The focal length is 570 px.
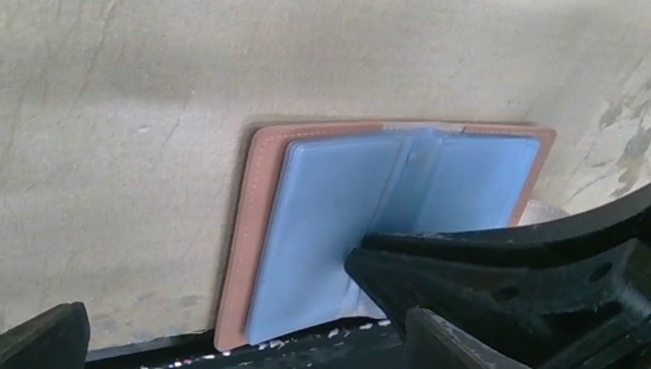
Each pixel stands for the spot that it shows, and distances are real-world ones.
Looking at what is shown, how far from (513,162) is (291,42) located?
5.32 inches

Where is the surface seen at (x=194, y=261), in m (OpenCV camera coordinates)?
(-0.051, 0.030, 0.216)

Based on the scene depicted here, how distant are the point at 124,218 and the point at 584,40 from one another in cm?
21.7

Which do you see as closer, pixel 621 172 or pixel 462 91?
pixel 462 91

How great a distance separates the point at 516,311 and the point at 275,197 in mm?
93

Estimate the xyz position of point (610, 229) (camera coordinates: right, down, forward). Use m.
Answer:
(0.091, 0.015, 0.189)

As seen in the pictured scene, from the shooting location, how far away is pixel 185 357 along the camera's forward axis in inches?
9.36

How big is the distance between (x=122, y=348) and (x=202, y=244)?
0.181 feet

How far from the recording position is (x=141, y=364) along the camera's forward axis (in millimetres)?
227

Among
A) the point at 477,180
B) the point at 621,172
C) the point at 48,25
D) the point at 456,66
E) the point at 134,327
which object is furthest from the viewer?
the point at 621,172

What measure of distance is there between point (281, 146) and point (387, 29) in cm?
5.6

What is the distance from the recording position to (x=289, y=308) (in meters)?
0.247

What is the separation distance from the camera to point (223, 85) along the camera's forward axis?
0.186 meters

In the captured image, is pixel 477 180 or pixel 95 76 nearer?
pixel 95 76

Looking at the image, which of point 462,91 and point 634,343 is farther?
point 462,91

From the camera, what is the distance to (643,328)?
0.514 feet

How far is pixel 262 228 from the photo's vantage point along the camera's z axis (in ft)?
0.725

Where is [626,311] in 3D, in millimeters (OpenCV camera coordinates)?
(81, 34, 158)

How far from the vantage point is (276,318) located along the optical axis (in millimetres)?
245

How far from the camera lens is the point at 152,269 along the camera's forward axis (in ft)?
0.681

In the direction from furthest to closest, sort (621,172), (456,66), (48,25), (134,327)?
(621,172) > (456,66) > (134,327) > (48,25)

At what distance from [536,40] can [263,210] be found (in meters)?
0.139

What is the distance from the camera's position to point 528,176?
0.951 feet
